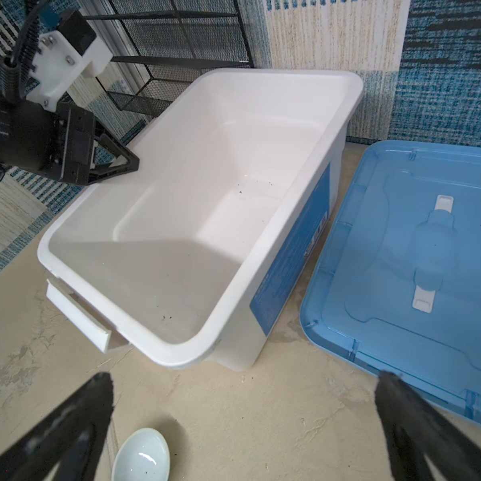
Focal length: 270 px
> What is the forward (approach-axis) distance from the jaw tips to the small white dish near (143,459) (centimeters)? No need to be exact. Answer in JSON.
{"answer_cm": 10}
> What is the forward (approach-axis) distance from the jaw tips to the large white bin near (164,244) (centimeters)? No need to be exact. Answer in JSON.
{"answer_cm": 29}
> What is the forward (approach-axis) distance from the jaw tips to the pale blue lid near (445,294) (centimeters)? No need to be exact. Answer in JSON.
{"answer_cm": 18}
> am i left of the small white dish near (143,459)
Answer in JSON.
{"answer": false}
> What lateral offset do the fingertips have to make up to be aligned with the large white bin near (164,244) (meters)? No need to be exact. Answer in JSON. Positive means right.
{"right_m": -0.11}
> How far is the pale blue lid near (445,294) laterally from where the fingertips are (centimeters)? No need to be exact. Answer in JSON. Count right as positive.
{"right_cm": 23}
